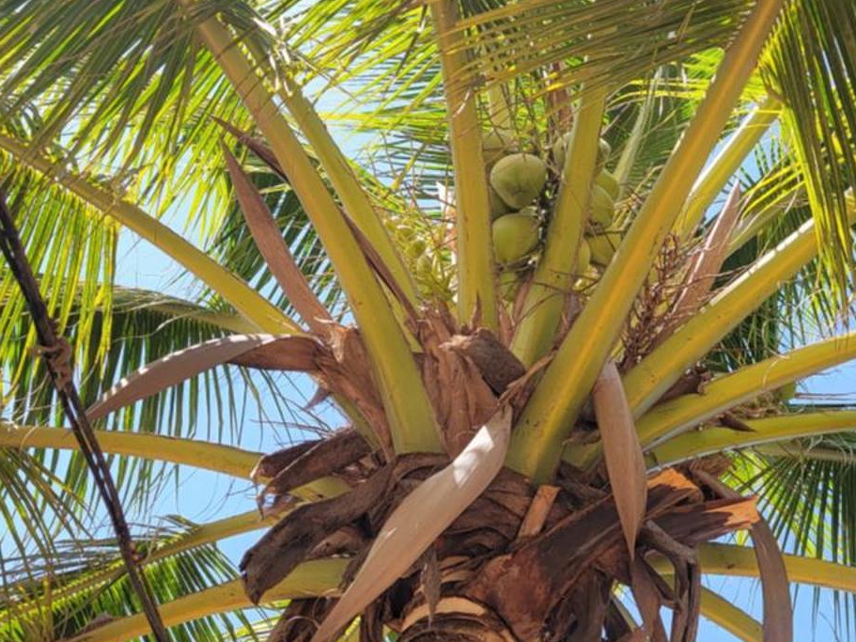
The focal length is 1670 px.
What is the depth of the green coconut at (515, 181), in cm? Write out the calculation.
Edge pixels: (488, 181), (548, 181)
True size: about 16.3 cm
Size in the image = 548 - 488 = 60 px
Distance = focal length * true size / size in the image = 1670 * 16.3 / 60 = 453.7 cm
